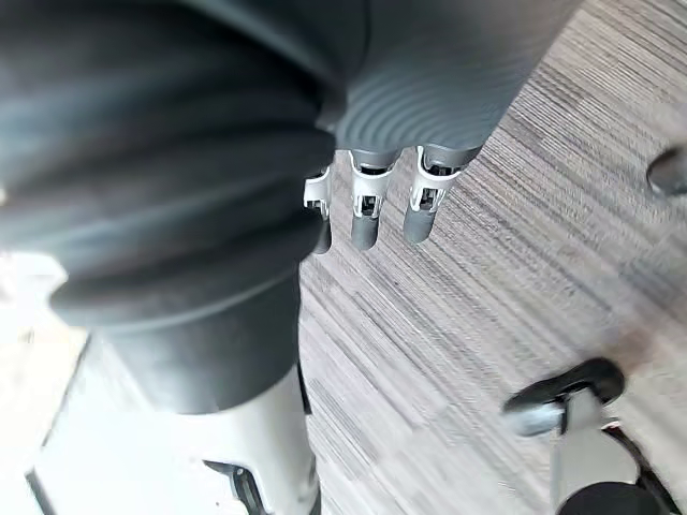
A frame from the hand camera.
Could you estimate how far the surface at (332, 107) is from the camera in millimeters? 65 mm.
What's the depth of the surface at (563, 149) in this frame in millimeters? 479 mm.
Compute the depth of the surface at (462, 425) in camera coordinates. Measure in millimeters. 608 mm.
